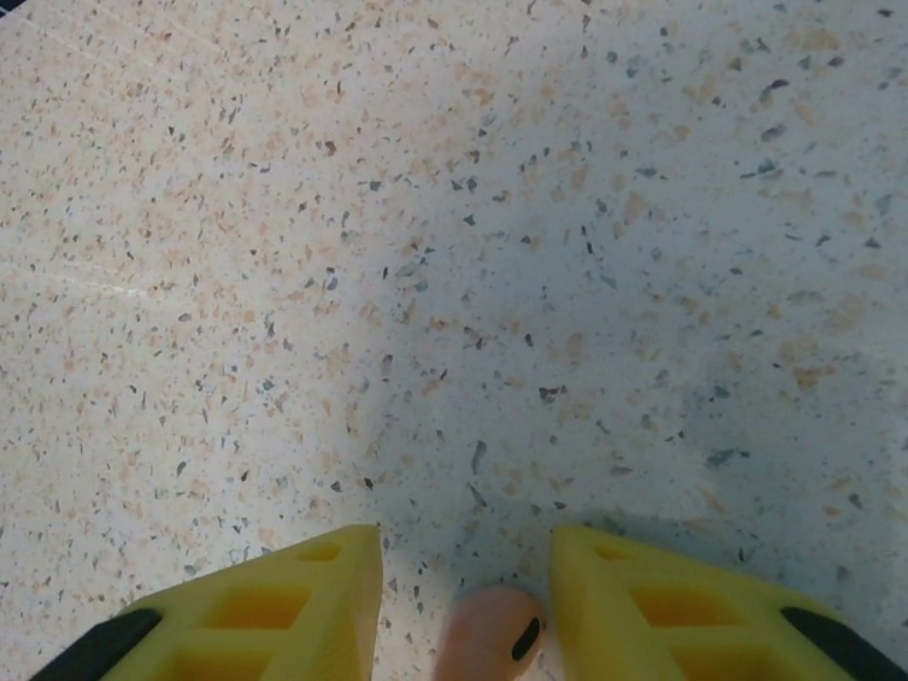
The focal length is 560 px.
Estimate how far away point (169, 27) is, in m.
0.17
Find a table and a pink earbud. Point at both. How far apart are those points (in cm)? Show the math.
Table: pixel (568, 213), depth ≈ 10.4 cm
Pink earbud: pixel (490, 634), depth ≈ 9.2 cm
Offset across the image ≈ 7.5 cm
Depth offset = 10.4 − 9.2 = 1.2 cm
Distance = √(offset across the image² + depth offset²) = √(7.5² + 1.2²) = 7.6 cm
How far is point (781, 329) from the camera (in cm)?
8.5
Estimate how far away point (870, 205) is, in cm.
8.2
